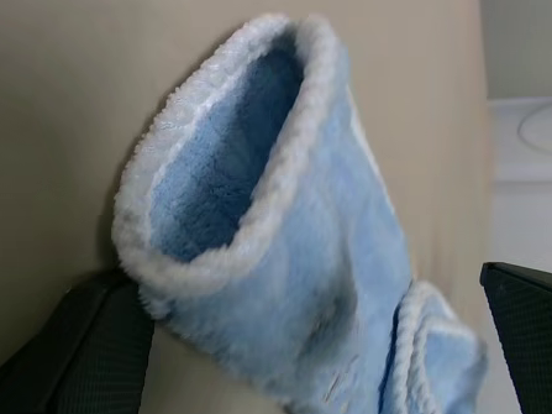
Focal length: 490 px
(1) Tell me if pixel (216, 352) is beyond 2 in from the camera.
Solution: Yes
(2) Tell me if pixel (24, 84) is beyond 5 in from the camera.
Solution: No
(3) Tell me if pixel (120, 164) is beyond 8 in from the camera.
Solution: No
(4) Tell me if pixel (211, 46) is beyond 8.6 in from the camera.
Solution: No
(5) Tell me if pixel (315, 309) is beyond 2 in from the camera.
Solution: Yes
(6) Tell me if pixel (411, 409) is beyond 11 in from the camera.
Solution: No
